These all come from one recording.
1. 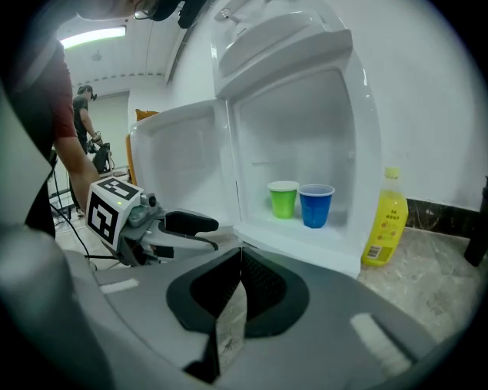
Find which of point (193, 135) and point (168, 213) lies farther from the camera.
Point (193, 135).

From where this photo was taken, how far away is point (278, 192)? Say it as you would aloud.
Twenty-six centimetres.

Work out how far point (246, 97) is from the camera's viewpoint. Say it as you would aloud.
Twenty-three centimetres.

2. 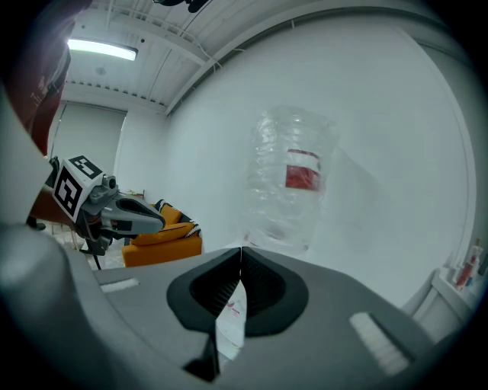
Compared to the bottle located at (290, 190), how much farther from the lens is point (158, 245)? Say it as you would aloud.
Fifty centimetres.

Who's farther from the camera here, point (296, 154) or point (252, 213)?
Point (252, 213).

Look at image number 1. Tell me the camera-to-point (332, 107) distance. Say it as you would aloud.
Twenty-two centimetres.

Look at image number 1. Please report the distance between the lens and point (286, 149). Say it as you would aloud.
Thirty-six centimetres.

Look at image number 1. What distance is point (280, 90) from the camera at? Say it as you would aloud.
Twenty centimetres.

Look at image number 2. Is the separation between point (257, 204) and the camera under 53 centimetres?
Yes.

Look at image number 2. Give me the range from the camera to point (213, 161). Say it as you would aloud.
One hundred four centimetres.

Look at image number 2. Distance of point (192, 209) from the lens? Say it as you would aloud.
One hundred twenty-five centimetres.

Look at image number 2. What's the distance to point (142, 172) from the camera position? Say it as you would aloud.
Two hundred eighteen centimetres.

